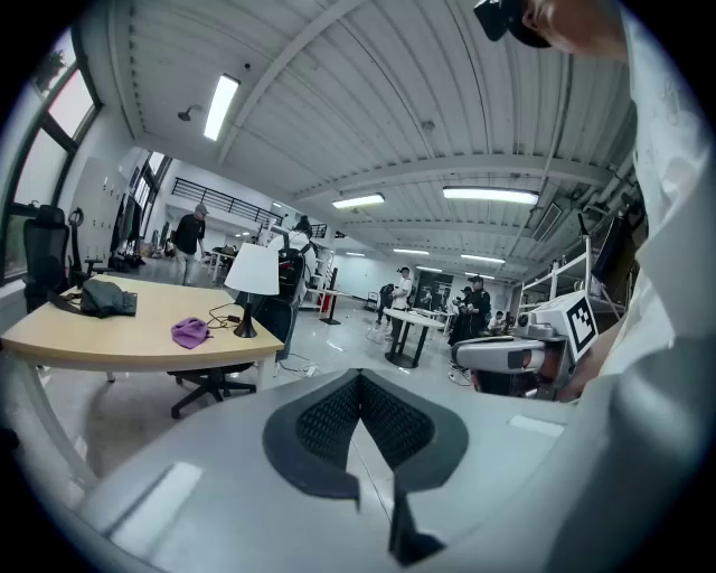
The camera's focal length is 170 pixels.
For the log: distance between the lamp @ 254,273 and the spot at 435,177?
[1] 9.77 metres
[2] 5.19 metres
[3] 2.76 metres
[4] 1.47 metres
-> [3] 2.76 metres
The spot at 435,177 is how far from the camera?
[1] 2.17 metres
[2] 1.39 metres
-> [1] 2.17 metres
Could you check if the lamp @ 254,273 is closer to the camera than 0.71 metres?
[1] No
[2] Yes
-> [2] Yes
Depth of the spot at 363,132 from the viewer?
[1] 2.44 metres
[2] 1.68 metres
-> [2] 1.68 metres
